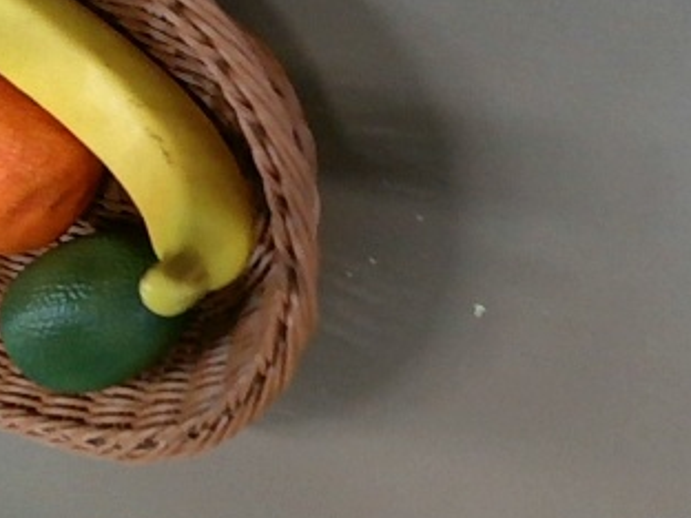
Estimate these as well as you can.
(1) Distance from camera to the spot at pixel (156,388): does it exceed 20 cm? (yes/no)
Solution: yes
